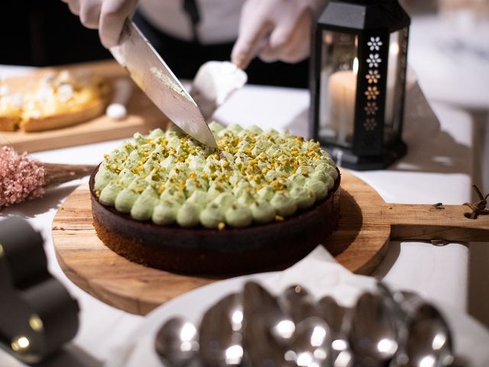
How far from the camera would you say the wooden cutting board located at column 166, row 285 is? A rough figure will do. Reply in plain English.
Close to 87 cm.
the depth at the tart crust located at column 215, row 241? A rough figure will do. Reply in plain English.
Maybe 86 cm.
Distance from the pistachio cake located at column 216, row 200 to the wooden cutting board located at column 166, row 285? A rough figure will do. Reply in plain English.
Estimated: 9 cm.
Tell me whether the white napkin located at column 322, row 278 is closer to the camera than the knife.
yes
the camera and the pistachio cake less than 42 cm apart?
no
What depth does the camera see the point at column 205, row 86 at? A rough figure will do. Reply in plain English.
It's 118 cm away.
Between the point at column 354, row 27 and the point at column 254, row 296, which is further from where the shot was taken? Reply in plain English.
It would be the point at column 354, row 27.
